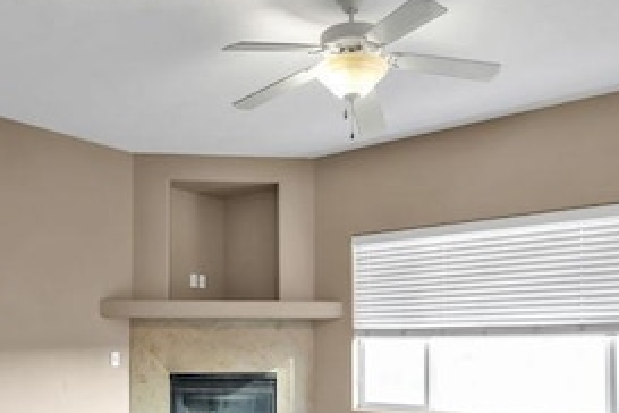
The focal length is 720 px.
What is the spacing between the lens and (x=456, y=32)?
12.3 feet

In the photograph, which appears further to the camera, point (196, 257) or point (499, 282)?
point (196, 257)

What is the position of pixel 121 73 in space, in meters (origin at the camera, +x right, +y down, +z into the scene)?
(-1.08, -0.74, 4.21)

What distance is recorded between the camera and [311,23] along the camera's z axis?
359 centimetres

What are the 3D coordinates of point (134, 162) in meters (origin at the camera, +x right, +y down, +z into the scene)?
(-1.43, -0.34, 5.90)

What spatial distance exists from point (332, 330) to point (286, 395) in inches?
25.5

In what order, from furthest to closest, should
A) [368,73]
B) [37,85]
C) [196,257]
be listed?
[196,257], [37,85], [368,73]

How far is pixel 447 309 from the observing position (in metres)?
5.13

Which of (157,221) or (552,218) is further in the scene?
(157,221)

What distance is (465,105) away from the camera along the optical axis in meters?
4.82

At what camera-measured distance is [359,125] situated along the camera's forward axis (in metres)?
3.71

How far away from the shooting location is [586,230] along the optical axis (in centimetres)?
461

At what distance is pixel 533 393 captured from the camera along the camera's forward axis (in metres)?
4.71

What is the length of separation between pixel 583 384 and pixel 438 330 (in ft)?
3.42

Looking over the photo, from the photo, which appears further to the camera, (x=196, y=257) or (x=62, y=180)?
(x=196, y=257)

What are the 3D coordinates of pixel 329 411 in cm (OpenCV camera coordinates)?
(16, 164, 560)

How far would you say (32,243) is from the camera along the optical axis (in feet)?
16.6

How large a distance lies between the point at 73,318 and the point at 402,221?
8.38ft

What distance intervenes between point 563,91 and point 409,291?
5.58ft

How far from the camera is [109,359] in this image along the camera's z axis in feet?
17.9

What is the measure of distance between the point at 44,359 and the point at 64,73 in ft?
6.73

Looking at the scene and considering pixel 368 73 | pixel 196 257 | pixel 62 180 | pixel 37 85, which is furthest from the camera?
pixel 196 257

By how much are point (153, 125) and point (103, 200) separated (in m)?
0.84
